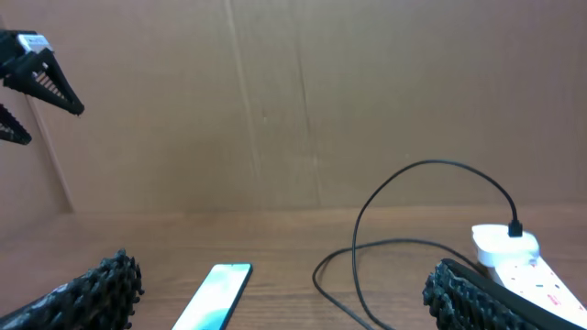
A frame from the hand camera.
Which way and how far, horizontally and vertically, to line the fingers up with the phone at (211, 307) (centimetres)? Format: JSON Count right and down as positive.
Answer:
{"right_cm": -11.7, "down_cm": 29.8}
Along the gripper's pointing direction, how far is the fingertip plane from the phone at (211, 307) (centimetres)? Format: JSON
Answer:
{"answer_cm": 23.2}
